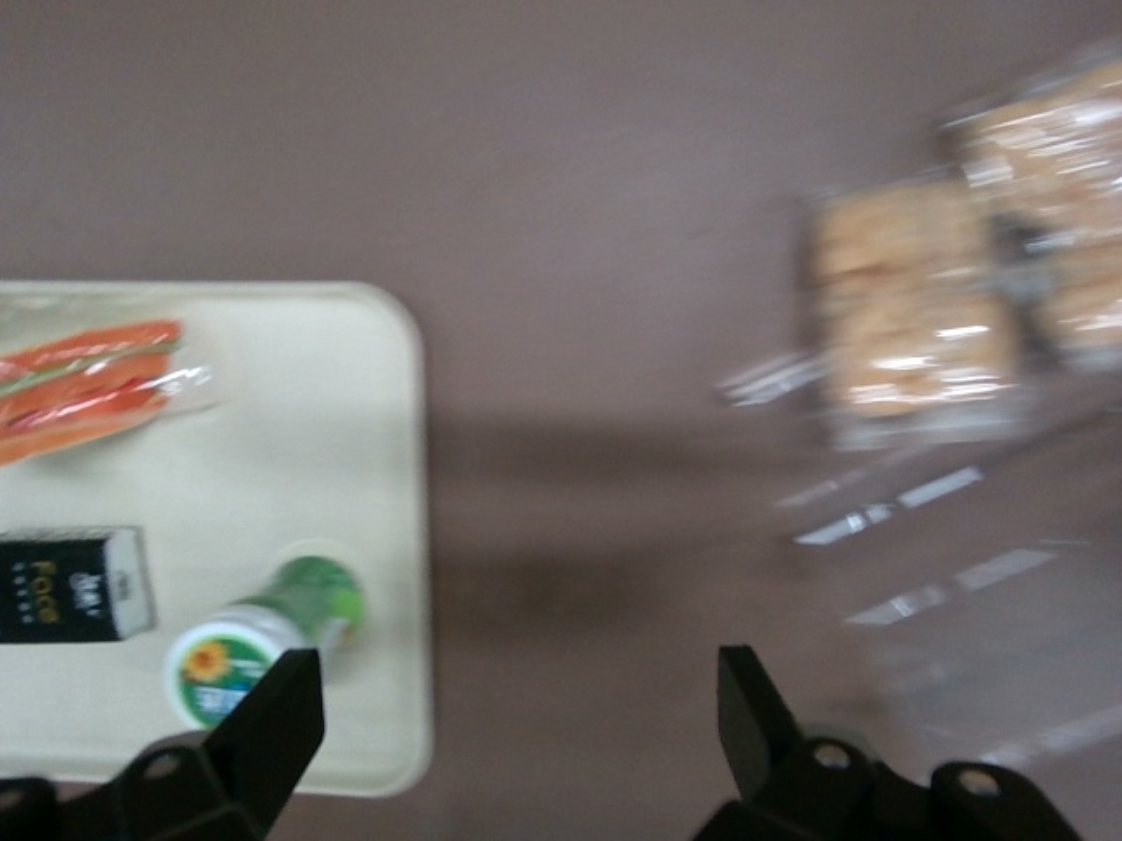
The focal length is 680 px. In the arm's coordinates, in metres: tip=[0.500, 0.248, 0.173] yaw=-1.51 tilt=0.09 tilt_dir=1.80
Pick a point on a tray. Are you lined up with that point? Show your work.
Tray: at (263, 421)
Where the gripper would land: (582, 476)
Error right in the picture: about -0.160 m
Error up in the picture: about 0.030 m
Picture right, in the arm's axes = (cos(yaw), sin(yaw)) = (cos(-1.51), sin(-1.51)) = (0.061, -0.998)
Picture up, in the arm's axes = (-sin(yaw), cos(yaw)) = (0.998, 0.061)
Move = error right * picture right + error up * picture up = -0.160 * (0.061, -0.998) + 0.030 * (0.998, 0.061) = (0.020, 0.162) m
Goal = tip + move = (0.500, 0.248) + (0.020, 0.162) = (0.520, 0.410) m
Distance to move = sqrt(0.020^2 + 0.162^2) = 0.163 m
Lined up (within 0.02 m)? 0.163 >= 0.02, so no
